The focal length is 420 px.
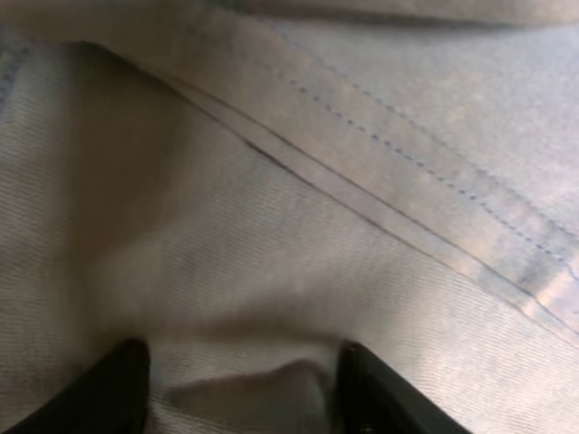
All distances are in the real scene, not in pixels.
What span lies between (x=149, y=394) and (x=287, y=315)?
0.114 ft

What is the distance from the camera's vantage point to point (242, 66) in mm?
81

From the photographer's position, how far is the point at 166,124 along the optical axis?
81 millimetres

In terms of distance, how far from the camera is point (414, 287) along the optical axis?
10.1 cm

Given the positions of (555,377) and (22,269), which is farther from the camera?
(555,377)

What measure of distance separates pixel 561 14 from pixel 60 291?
0.118m

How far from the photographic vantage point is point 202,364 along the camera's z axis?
9.1cm

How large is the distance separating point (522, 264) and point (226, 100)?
79 mm

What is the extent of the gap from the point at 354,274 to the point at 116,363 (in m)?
0.054

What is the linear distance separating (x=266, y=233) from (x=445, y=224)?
1.59 inches

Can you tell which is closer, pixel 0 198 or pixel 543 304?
pixel 0 198

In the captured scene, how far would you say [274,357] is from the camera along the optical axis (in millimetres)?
95

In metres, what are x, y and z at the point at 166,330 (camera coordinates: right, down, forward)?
(-0.027, 0.025, 0.089)

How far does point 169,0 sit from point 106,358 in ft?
0.226

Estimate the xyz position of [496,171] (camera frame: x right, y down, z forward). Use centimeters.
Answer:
(4.5, -1.0, 9.6)

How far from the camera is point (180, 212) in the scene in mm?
86

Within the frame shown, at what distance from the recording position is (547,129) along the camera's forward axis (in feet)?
0.313

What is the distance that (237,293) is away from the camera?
0.091 metres

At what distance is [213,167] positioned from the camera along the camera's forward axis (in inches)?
3.35

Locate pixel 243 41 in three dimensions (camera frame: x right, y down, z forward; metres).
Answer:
(-0.009, -0.033, 0.079)
